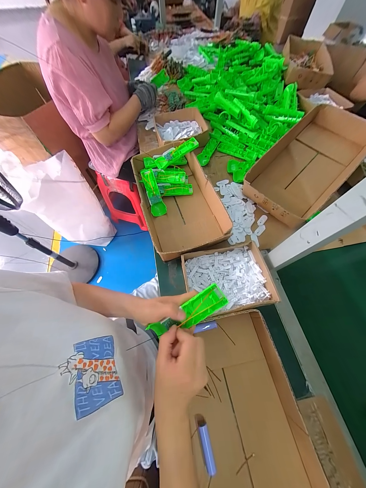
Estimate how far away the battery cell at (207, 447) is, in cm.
31.0
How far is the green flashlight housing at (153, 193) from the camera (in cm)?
55.1
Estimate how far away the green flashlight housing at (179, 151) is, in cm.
57.1
